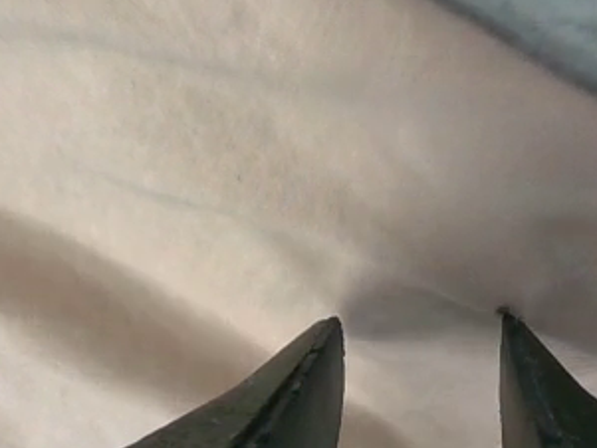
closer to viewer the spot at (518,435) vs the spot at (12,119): spot at (518,435)
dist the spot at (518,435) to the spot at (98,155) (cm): 9
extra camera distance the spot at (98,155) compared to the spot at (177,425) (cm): 5
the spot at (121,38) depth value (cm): 13
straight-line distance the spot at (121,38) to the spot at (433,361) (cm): 9
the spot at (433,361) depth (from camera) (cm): 16
